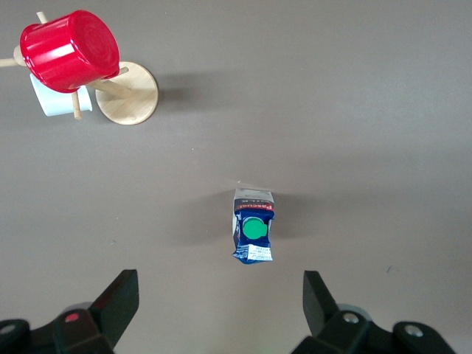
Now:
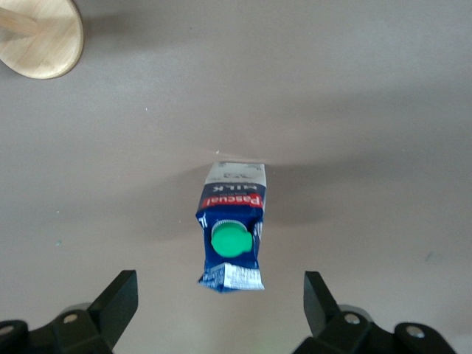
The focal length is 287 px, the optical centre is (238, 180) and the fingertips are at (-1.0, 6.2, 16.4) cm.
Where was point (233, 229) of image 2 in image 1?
[256, 221]
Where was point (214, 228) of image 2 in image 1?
[245, 221]
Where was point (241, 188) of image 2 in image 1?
[259, 201]
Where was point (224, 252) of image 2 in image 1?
[250, 236]
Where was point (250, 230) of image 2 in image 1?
[266, 223]
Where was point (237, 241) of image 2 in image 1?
[258, 229]
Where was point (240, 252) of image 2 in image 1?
[259, 236]
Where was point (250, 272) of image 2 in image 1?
[265, 249]
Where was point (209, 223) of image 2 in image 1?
[242, 217]
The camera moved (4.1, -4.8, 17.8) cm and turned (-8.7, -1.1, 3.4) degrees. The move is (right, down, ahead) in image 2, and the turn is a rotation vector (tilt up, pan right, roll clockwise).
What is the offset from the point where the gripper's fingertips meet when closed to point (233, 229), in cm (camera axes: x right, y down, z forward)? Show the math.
Same point in image 1: (256, 221)
Lens distortion: small
Corrected for the turn = (256, 221) rotated by (8.7, 1.1, -3.4) degrees = (262, 176)
Shift in y = 176 - 229 = -53 px
Pixels from centre = 176 - 180 = -4 px
Depth = (focal length × move down - pixels from centre × move ahead) / shift = (287 × (-4.8) - (-4) × 17.8) / (-53) = (-1377.6 - (-71.2)) / (-53) = -1306.4 / (-53) = 24.6 cm
Right of the camera = (x - centre x) × depth / focal length = (233 - 238) × 24.6 / 287 = -0.4 cm
Down from the camera = (y - centre y) × depth / focal length = (229 - 180) × 24.6 / 287 = 4.2 cm
Offset = (right, down, depth) - fingertips = (-0.4, 4.2, 24.6) - (-1.0, 6.2, 16.4) = (0.6, -2.0, 8.2) cm
Between the fingers? no
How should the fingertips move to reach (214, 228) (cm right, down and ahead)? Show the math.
Same point in image 1: (245, 221)
Lens distortion: small
Corrected for the turn = (245, 221) rotated by (8.7, 1.1, -3.4) degrees = (252, 177)
Shift in y = 177 - 228 = -51 px
Pixels from centre = 177 - 180 = -3 px
Depth = (focal length × move down - pixels from centre × move ahead) / shift = (287 × (-4.8) - (-3) × 17.8) / (-51) = (-1377.6 - (-53.4)) / (-51) = -1324.2 / (-51) = 26.0 cm
Right of the camera ≈ -2.1 cm
Down from the camera ≈ 4.5 cm
Offset = (right, down, depth) - fingertips = (-2.1, 4.5, 26.0) - (-1.0, 6.2, 16.4) = (-1.1, -1.7, 9.6) cm
Between the fingers? no
